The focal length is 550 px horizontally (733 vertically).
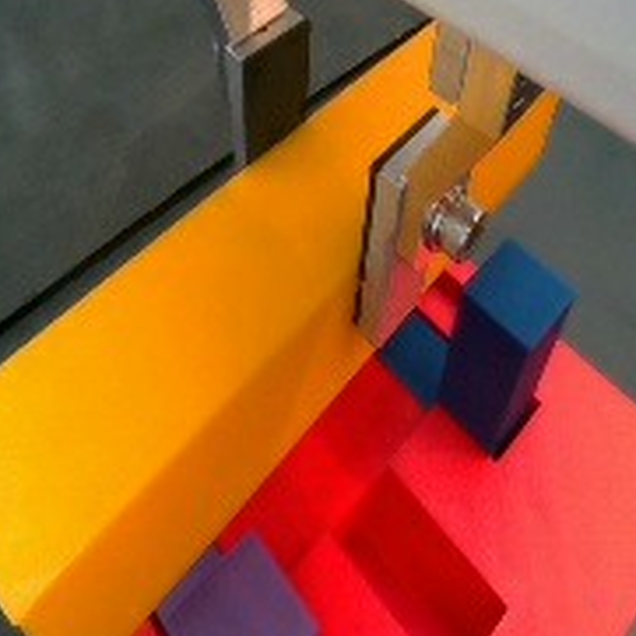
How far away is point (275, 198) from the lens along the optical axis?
135mm

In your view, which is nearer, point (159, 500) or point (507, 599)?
point (159, 500)

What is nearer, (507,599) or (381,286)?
(381,286)

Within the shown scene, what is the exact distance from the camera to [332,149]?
147 millimetres

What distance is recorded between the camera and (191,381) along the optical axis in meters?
0.11

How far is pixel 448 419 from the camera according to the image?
243 mm

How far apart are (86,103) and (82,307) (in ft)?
0.94

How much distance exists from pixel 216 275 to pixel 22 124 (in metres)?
0.28

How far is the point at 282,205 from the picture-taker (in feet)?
0.44

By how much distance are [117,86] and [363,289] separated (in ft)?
1.00

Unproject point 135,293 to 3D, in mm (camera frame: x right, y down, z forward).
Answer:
(-39, -4, 116)

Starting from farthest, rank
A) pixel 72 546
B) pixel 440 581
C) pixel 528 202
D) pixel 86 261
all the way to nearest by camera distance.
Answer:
pixel 528 202 → pixel 86 261 → pixel 440 581 → pixel 72 546

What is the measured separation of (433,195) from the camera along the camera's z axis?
4.39 inches

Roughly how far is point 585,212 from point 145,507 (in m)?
0.38

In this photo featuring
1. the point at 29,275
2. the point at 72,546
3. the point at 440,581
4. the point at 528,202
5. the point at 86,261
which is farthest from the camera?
the point at 528,202

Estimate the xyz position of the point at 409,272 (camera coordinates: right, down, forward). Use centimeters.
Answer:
(2.1, -0.8, 12.7)

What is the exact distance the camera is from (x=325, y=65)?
1.487 feet

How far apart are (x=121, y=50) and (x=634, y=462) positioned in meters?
0.35

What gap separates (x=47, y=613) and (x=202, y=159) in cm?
33.8

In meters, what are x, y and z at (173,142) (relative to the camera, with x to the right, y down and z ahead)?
(-0.102, -0.093, 0.388)

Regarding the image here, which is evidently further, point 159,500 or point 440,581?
point 440,581

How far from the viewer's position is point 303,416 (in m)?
0.13

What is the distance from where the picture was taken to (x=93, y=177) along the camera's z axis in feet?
1.18
